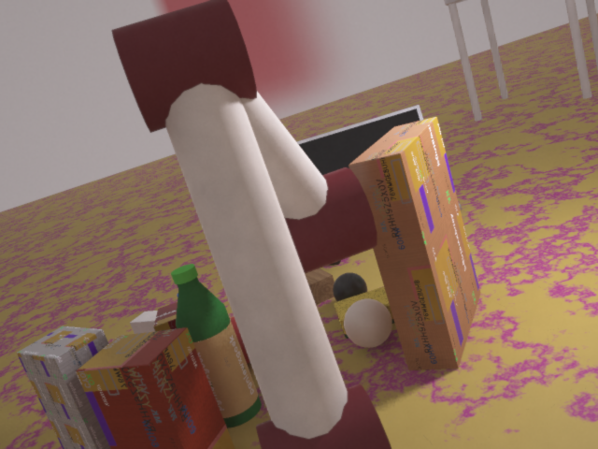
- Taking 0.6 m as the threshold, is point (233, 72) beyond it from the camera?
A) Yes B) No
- B
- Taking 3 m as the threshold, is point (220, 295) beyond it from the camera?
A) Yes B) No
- B
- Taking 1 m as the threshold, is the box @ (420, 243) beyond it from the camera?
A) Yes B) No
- B
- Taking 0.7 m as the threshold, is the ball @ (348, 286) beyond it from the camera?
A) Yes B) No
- A
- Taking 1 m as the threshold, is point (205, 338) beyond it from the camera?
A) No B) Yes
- A
